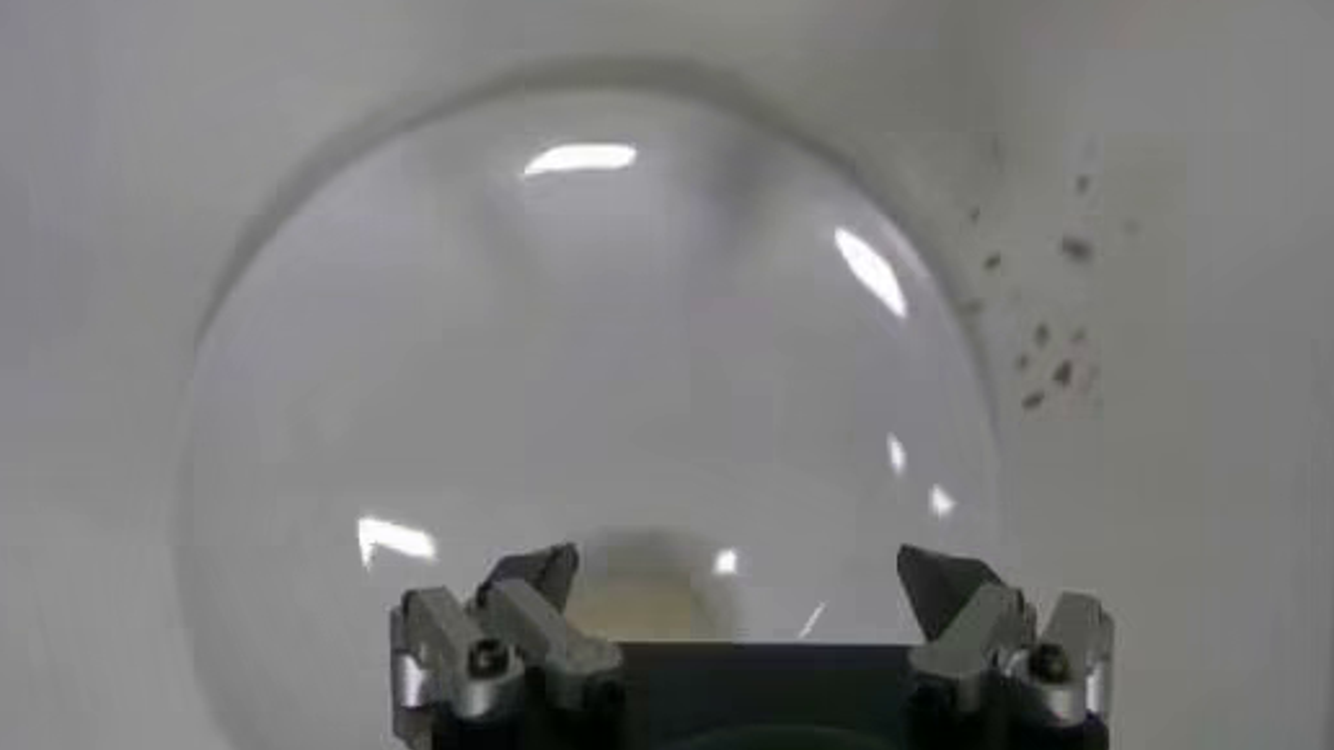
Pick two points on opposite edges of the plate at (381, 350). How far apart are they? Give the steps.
Actual size ≈ 30.4 cm
Edges: (185, 568), (932, 277)
Apparent size = √((932 - 185)² + (568 - 277)²) = 802 px
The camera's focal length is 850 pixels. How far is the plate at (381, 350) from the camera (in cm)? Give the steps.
Depth = focal length × actual size / apparent size = 850 × 30.4 / 802 = 32.2 cm
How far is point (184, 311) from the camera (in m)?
0.326
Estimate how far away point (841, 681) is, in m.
0.154
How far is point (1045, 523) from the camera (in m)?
0.380
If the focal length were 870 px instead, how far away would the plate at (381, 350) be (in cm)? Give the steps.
Depth = focal length × actual size / apparent size = 870 × 30.4 / 802 = 33.0 cm
